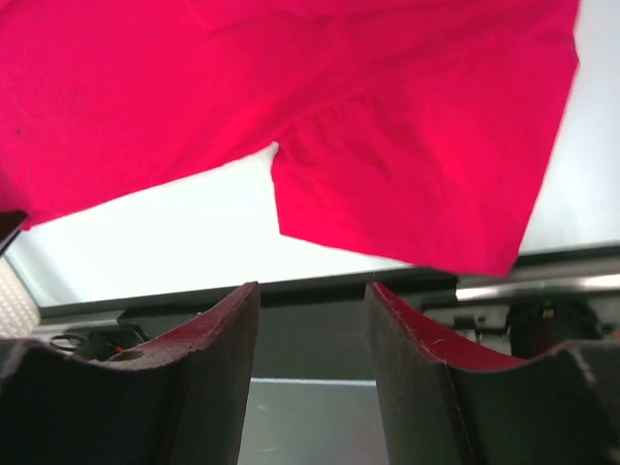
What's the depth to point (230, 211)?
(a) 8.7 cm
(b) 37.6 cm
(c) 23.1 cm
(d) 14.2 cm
b
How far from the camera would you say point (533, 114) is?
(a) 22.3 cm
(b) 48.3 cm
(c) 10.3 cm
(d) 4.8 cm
a
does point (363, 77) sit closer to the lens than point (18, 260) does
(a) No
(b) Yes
b
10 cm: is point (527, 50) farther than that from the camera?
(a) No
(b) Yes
b
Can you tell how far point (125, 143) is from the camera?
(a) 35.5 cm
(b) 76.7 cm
a
